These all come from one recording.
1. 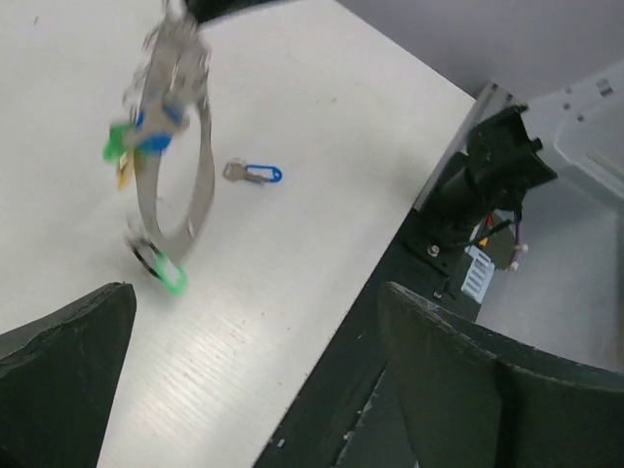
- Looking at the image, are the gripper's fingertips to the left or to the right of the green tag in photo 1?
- Right.
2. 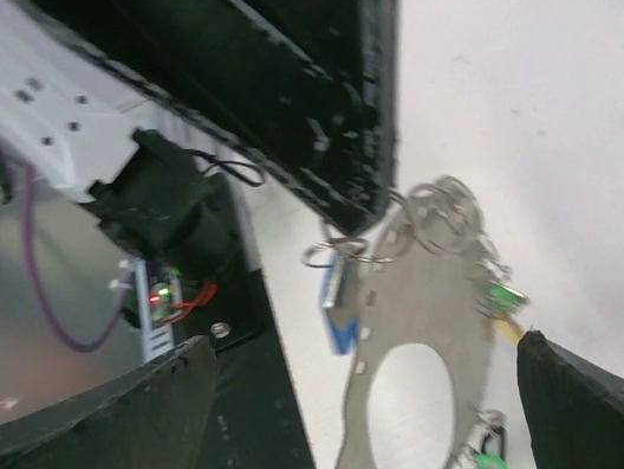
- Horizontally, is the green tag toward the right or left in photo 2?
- Right.
